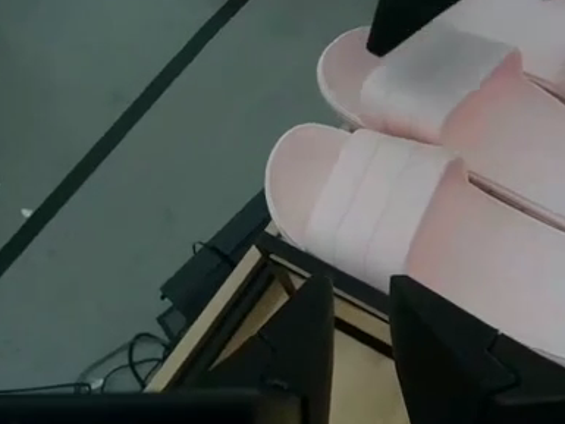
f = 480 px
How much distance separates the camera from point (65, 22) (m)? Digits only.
1.960

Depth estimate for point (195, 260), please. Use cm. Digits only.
89.3

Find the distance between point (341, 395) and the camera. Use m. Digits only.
0.431

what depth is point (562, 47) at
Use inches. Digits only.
12.8

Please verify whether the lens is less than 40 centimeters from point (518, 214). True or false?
true

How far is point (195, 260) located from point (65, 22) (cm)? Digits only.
153.1

